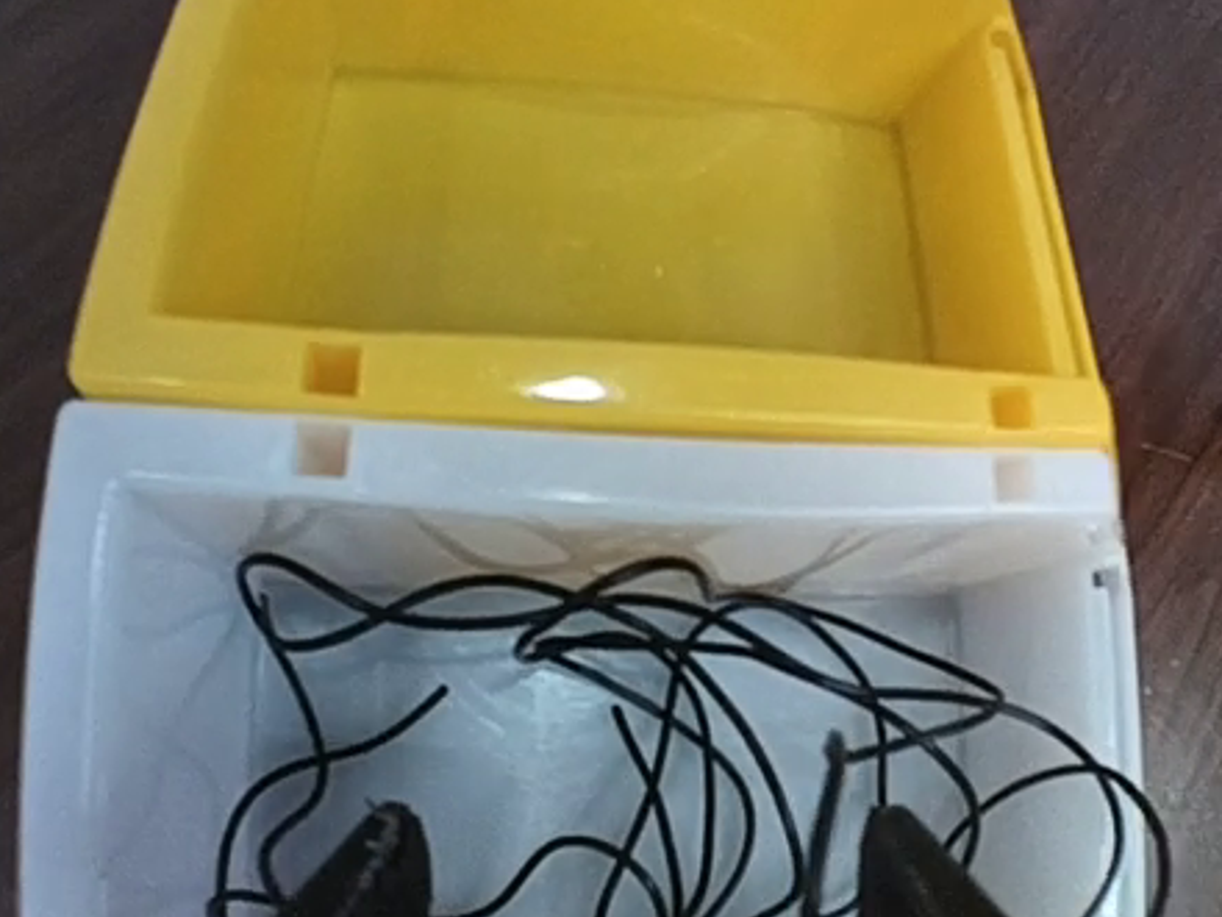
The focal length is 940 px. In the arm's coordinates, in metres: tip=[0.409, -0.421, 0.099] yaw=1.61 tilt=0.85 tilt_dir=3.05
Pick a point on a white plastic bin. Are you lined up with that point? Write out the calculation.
White plastic bin: at (118, 676)
Where the gripper would land if lowered vertically: (579, 815)
Error right in the picture ≈ -0.062 m
Error up in the picture ≈ 0.015 m
Picture right, in the arm's axes = (cos(yaw), sin(yaw)) = (cos(1.61), sin(1.61)) = (-0.039, 0.999)
Picture up, in the arm's axes = (-sin(yaw), cos(yaw)) = (-0.999, -0.039)
Move = error right × picture right + error up × picture up = -0.062 × (-0.039, 0.999) + 0.015 × (-0.999, -0.039) = (-0.013, -0.063) m
Target = tip + move = (0.409, -0.421) + (-0.013, -0.063) = (0.396, -0.484) m
Distance to move = √((-0.013)² + (-0.063)²) = 0.064 m
Lined up (within 0.02 m)? 0.064 ≥ 0.02, so no
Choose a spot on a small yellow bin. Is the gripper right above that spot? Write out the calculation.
Small yellow bin: at (556, 118)
Where the gripper would land if lowered vertically: (579, 815)
Error right in the picture ≈ -0.010 m
Error up in the picture ≈ 0.155 m
Picture right, in the arm's axes = (cos(yaw), sin(yaw)) = (cos(1.61), sin(1.61)) = (-0.039, 0.999)
Picture up, in the arm's axes = (-sin(yaw), cos(yaw)) = (-0.999, -0.039)
Move = error right × picture right + error up × picture up = -0.010 × (-0.039, 0.999) + 0.155 × (-0.999, -0.039) = (-0.154, -0.016) m
Target = tip + move = (0.409, -0.421) + (-0.154, -0.016) = (0.255, -0.437) m
Distance to move = √((-0.154)² + (-0.016)²) = 0.155 m
Lined up (within 0.02 m)? 0.155 ≥ 0.02, so no
